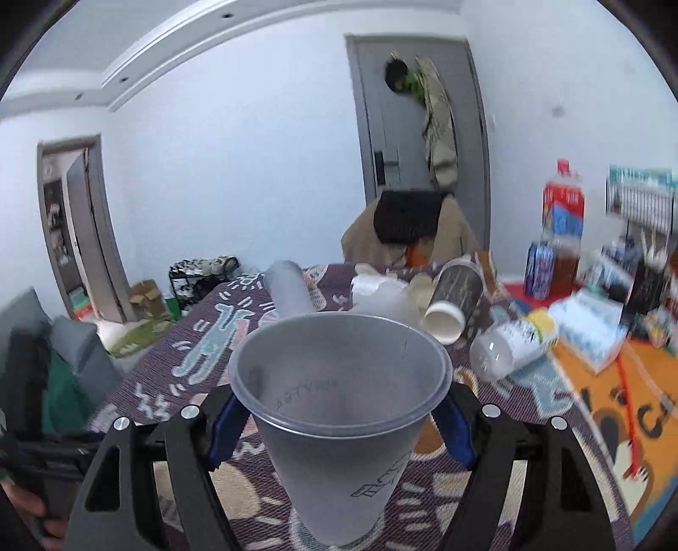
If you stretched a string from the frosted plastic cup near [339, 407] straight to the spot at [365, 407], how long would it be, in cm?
1.4 cm
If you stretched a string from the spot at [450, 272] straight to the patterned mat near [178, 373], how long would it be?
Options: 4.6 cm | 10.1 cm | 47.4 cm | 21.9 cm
47.4 cm
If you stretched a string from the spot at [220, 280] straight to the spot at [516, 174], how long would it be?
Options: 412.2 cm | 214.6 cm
214.6 cm
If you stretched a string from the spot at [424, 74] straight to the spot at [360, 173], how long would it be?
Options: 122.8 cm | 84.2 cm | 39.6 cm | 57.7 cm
84.2 cm
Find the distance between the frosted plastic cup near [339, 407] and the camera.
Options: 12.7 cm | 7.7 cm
12.7 cm
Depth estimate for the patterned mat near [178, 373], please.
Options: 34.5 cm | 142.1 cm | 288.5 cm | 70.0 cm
34.5 cm
